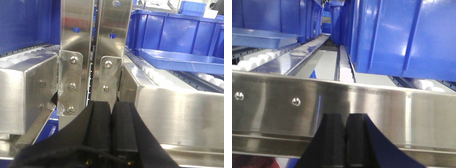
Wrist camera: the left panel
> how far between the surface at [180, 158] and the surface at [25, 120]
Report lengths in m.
Roughly 0.20 m
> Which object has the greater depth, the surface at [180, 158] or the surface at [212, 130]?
The surface at [180, 158]
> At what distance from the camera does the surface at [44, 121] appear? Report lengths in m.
Roughly 0.30 m
